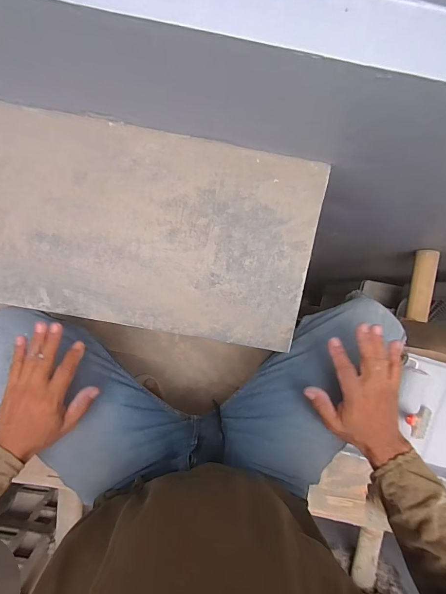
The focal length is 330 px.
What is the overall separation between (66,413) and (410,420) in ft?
2.25

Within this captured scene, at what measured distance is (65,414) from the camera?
1.314ft

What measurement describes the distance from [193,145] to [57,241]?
248 mm

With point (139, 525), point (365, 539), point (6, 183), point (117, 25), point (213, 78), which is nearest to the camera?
point (139, 525)

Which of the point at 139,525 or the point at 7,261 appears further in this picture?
the point at 7,261

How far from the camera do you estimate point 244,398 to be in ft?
1.85

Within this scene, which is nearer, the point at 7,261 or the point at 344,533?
the point at 7,261

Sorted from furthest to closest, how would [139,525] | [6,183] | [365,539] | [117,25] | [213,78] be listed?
[365,539], [213,78], [117,25], [6,183], [139,525]

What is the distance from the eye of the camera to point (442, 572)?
34.1 centimetres

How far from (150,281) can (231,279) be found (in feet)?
0.41

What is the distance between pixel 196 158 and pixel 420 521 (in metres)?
0.55

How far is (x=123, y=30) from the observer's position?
645 millimetres

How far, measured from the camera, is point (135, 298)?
503mm

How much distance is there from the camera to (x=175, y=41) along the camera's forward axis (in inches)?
27.69

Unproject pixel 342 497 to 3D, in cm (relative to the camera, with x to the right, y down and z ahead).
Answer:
(30.6, 52.1, 82.8)

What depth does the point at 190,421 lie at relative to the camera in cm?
55.0

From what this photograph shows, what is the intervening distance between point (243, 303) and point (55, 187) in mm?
331

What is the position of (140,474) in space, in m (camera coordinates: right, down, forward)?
(-0.126, 0.274, 0.471)

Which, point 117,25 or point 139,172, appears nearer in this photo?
point 139,172

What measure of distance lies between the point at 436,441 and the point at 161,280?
0.85m

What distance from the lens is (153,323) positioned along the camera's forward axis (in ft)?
1.65

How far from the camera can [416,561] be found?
1.217ft

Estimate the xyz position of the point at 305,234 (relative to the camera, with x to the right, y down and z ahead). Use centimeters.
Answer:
(12.3, -9.3, 51.8)
